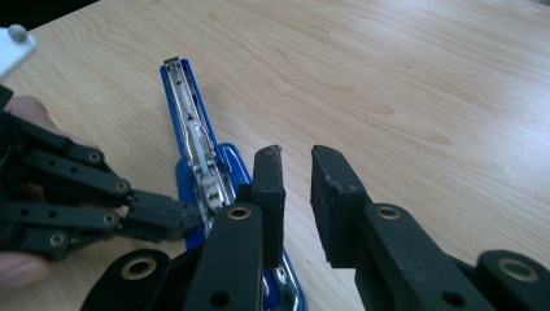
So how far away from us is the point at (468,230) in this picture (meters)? About 0.177 meters.
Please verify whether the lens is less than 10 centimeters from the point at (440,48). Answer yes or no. No.
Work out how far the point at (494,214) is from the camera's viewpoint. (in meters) About 0.181 meters.
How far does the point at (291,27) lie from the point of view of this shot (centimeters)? About 32.3 centimeters.
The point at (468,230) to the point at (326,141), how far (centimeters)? About 11.1 centimeters.
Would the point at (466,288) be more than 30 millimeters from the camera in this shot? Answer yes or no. Yes.
